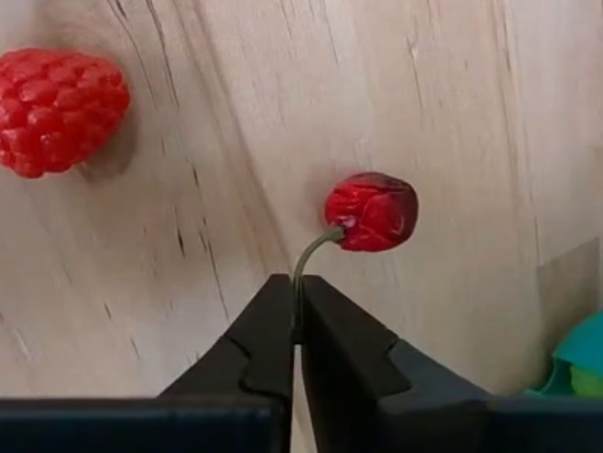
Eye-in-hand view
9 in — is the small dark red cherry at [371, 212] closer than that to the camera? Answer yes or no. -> yes
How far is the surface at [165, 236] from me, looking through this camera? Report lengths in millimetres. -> 113 mm
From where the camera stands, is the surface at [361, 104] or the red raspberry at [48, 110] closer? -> the red raspberry at [48, 110]
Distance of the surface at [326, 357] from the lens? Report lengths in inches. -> 3.2 in
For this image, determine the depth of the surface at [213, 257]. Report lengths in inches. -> 4.7 in
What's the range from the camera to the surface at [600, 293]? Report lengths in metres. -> 0.192 m
